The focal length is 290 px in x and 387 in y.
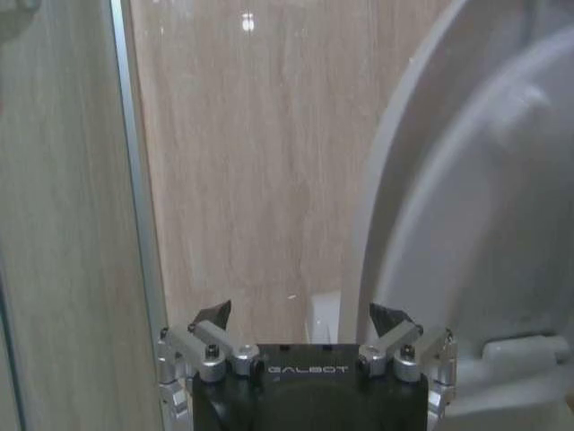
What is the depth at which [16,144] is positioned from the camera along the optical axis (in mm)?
693

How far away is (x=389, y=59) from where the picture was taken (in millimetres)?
728

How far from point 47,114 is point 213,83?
0.395m

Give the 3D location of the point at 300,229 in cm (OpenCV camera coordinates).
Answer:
(2.9, 1.7, 75.9)

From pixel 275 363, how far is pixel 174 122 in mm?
689

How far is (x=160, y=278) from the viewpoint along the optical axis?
2.450ft

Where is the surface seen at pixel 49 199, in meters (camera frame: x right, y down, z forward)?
(-0.585, -0.039, 0.706)

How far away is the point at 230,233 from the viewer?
75.3 centimetres

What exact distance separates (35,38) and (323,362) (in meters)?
0.893

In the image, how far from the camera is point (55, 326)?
722mm

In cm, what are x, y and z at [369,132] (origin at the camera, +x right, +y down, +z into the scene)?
(20.3, -16.9, 74.2)

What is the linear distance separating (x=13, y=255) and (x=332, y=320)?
2.572 ft

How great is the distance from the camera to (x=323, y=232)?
0.762m

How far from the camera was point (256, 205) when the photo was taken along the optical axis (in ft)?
2.457

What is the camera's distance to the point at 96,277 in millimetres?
707

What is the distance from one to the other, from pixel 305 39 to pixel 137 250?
571 millimetres

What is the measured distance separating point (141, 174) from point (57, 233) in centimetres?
23.7

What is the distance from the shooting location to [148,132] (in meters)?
0.725
